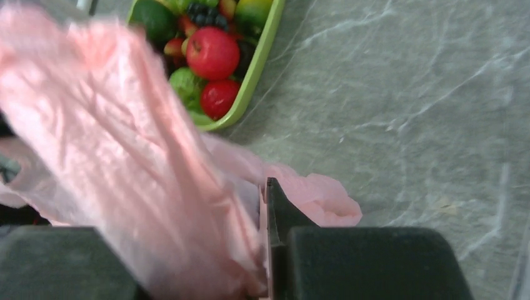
Q1. Assuming the lime-green tray at pixel 221,124 does not move, does the gripper need to slide leftward to line up with it?
A1. Yep

Q2. Is the red apple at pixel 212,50 to the right of the parallel jaws?
A2. Nope

Q3. In the displayed image, does the lime-green tray at pixel 221,124 lie down or up relative to the red apple?
A3. down

